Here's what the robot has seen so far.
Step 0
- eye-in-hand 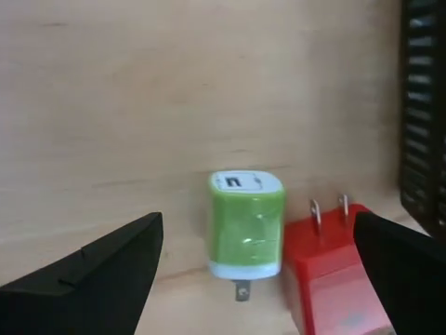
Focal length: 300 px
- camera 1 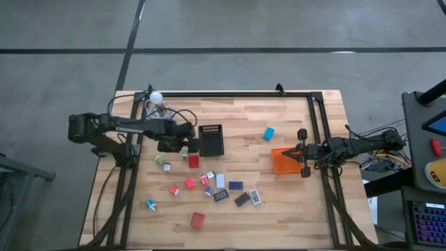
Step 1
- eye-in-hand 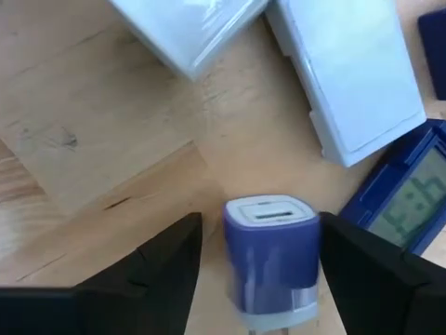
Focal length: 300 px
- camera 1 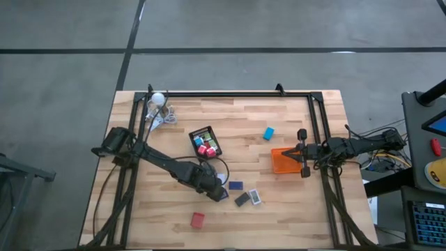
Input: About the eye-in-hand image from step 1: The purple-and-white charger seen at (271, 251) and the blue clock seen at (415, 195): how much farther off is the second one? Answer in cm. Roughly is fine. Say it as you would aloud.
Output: two centimetres
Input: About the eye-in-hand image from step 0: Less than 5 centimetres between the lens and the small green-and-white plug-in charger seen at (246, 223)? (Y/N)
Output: N
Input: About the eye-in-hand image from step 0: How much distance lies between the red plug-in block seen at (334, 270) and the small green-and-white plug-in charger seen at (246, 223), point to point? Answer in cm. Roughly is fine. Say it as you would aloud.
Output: five centimetres
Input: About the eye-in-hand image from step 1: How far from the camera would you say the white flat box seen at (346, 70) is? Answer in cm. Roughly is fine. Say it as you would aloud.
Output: nine centimetres
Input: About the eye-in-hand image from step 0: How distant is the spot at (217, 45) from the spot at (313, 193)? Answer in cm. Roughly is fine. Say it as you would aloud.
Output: eight centimetres
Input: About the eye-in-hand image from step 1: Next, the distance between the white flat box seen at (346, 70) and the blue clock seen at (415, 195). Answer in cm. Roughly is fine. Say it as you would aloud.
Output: six centimetres
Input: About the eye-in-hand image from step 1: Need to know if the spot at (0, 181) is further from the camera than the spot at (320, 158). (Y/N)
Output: N
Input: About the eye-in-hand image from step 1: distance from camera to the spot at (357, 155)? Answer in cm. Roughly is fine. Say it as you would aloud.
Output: ten centimetres
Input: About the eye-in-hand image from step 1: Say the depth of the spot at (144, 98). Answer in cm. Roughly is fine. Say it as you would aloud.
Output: nine centimetres
